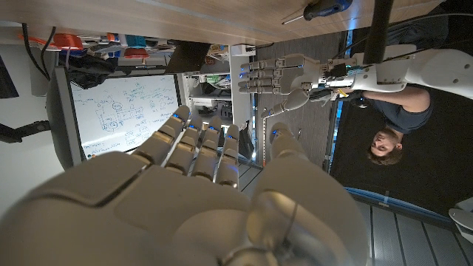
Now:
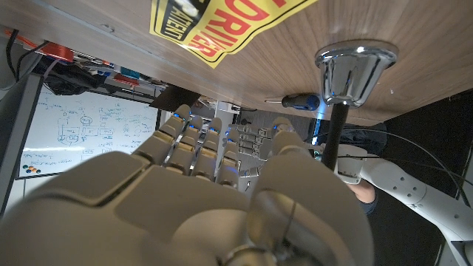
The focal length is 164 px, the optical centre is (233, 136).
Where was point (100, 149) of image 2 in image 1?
[137, 129]
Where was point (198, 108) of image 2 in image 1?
[211, 65]
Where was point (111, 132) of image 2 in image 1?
[141, 111]
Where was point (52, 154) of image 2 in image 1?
[103, 142]
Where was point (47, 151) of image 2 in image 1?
[99, 140]
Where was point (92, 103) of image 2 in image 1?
[116, 89]
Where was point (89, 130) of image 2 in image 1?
[123, 114]
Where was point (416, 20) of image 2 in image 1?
out of view
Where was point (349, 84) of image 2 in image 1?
out of view
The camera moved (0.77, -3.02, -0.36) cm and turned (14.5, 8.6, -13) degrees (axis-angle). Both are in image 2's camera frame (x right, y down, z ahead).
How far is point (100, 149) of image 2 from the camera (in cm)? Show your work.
Same point in image 1: (137, 129)
Lens distortion: small
With the camera's turn undone = (137, 129) rotated by (-14.5, -8.6, 13) degrees = (100, 145)
Disparity in y = 145 - 149 = -4 px, too small to triangulate
Depth ≈ 173.6 cm
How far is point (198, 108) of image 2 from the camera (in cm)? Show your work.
Same point in image 1: (211, 65)
Lens distortion: small, but non-square pixels can throw off triangulation
Depth ≈ 231.1 cm
